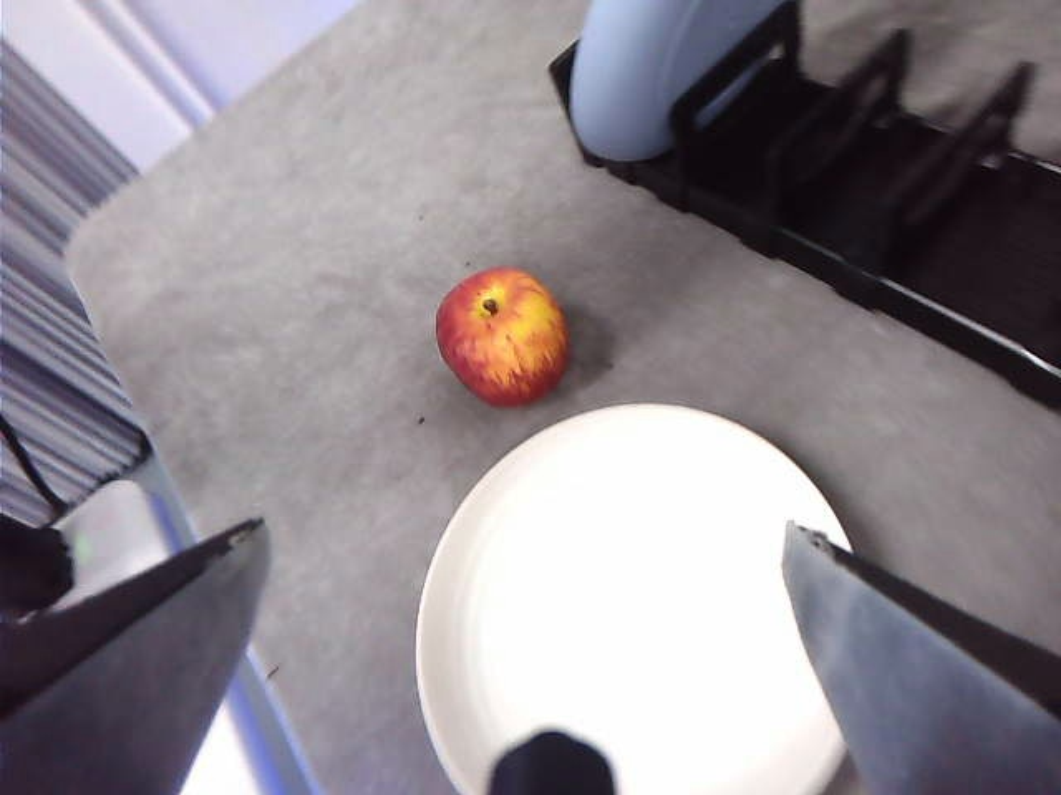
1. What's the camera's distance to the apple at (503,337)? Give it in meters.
About 0.389 meters
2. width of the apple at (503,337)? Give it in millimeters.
About 78 millimeters
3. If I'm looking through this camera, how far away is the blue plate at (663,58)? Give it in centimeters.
About 37.0 centimeters
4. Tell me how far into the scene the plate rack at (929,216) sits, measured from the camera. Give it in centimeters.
About 38.3 centimeters
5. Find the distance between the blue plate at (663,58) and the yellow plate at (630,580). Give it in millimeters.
About 257 millimeters
